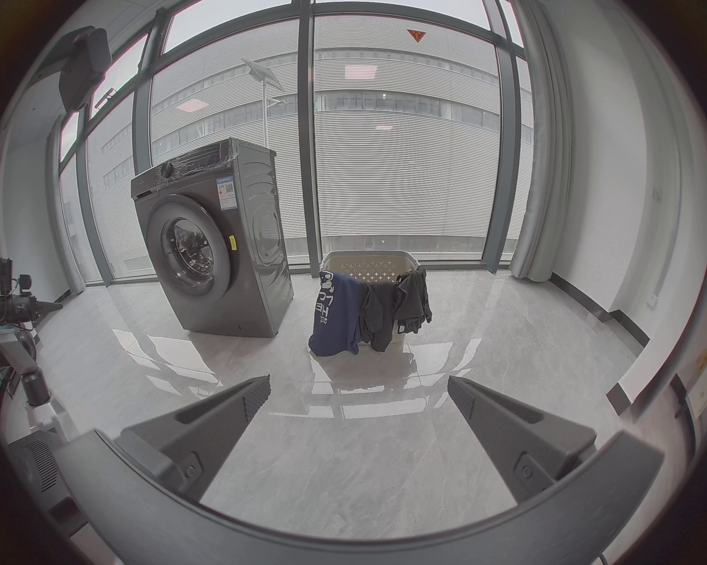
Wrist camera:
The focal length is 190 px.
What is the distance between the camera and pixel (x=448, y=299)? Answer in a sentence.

Pixel (x=448, y=299) has a depth from the camera of 1133 mm.

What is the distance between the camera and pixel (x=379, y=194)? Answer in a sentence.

Pixel (x=379, y=194) has a depth from the camera of 1295 mm.

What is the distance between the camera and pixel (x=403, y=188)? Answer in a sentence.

Pixel (x=403, y=188) has a depth from the camera of 1278 mm.

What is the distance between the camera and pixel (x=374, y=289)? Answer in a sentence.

Pixel (x=374, y=289) has a depth from the camera of 652 mm.

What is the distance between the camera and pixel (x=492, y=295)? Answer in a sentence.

Pixel (x=492, y=295) has a depth from the camera of 1145 mm.

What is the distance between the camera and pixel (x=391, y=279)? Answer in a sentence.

Pixel (x=391, y=279) has a depth from the camera of 925 mm.

